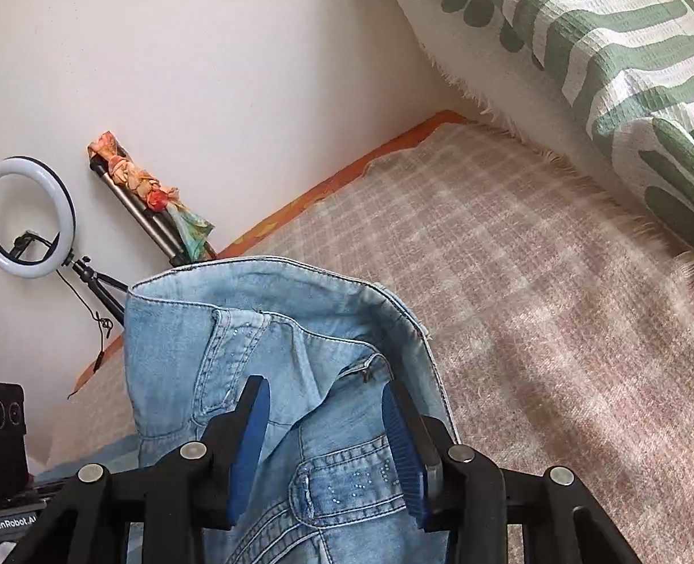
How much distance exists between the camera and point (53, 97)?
15.61 inches

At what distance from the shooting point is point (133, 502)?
0.053m

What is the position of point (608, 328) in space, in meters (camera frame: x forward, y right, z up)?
(0.183, 0.173, -0.028)

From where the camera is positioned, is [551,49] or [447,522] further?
[551,49]

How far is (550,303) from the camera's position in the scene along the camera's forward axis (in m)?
0.221

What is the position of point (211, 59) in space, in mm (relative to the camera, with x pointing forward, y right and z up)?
(448, -207, 357)

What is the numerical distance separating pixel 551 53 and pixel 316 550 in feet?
1.493

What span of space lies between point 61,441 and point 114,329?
13.08 inches

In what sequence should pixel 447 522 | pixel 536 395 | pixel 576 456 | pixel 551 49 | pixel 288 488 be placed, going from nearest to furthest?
pixel 447 522
pixel 576 456
pixel 536 395
pixel 288 488
pixel 551 49

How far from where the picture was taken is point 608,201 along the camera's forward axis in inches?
9.60

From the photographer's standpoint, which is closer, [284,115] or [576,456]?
[576,456]

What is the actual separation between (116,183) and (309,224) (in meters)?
0.331

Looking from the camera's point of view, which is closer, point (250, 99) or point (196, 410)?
point (196, 410)

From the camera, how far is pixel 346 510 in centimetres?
19.1

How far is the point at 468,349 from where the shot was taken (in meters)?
0.235

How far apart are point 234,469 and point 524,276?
249 millimetres

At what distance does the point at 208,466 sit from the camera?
2.60 inches

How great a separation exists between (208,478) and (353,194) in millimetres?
462

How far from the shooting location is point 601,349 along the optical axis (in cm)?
17.8

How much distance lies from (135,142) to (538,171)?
607mm

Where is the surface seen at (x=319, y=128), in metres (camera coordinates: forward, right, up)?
(0.550, -0.042, 0.257)

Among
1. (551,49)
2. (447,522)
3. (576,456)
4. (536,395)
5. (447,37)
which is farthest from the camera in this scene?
(447,37)

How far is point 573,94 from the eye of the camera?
253mm
